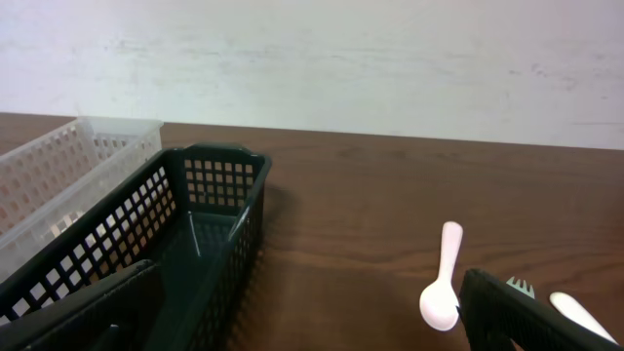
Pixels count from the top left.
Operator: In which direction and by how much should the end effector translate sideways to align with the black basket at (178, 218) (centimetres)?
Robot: 16 left
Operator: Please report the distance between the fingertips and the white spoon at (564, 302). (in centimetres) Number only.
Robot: 31
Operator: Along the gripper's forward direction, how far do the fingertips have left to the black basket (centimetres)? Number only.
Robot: 24
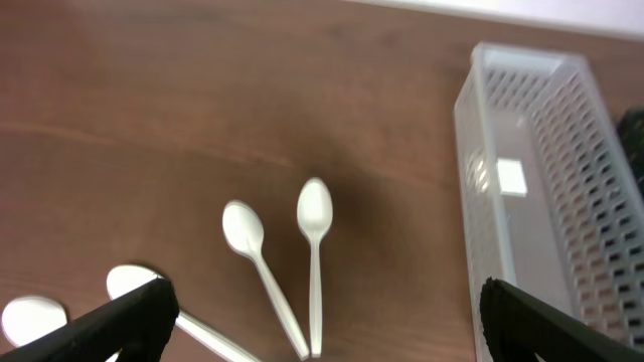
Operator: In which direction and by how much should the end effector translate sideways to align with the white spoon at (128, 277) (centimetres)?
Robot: 18 left
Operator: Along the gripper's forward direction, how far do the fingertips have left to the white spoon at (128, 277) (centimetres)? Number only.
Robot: 16
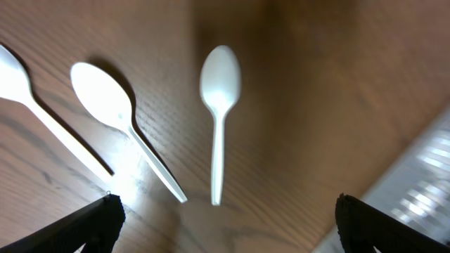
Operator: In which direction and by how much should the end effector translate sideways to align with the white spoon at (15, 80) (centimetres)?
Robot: 18 left
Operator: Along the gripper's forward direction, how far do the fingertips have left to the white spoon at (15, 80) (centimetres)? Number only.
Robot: 12
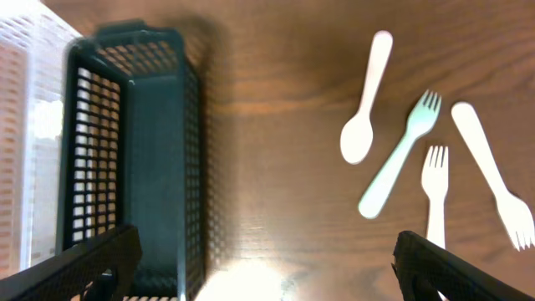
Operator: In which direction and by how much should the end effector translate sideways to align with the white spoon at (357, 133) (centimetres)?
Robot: 10 right
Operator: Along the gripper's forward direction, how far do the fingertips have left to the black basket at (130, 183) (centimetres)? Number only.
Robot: 22
